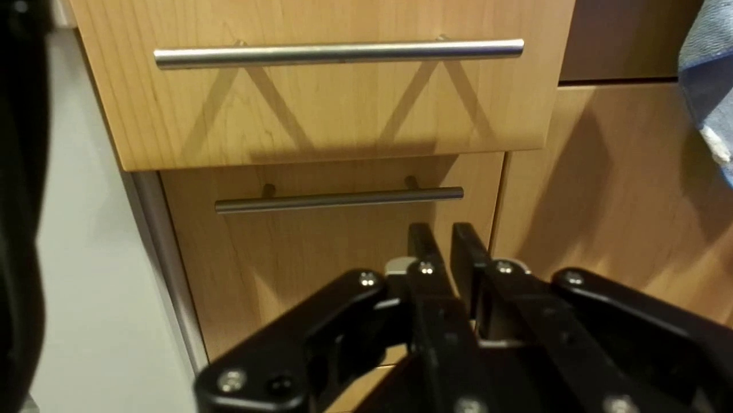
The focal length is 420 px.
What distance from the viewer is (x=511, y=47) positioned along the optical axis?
0.245 m

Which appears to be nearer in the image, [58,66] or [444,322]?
[444,322]

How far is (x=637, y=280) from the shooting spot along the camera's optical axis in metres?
0.492

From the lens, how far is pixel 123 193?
0.980 ft

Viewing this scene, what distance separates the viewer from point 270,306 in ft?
1.426

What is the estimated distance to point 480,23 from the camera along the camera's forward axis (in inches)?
10.54

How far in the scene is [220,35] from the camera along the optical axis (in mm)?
251

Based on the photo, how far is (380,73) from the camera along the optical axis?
273mm

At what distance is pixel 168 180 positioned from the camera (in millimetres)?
352

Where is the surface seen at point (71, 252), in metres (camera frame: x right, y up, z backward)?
(-0.222, -0.033, -0.314)

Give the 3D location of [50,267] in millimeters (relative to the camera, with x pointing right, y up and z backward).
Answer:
(-240, -45, -317)

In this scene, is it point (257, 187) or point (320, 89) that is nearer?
point (320, 89)

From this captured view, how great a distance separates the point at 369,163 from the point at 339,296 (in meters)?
0.265

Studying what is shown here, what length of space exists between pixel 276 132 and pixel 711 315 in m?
0.600

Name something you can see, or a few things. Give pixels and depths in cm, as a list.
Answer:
- straight brushed-metal bar handle (338, 54): 23.6 cm

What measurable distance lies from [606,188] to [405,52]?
0.947 feet

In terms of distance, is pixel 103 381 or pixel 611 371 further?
pixel 103 381

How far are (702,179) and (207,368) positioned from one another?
511 millimetres
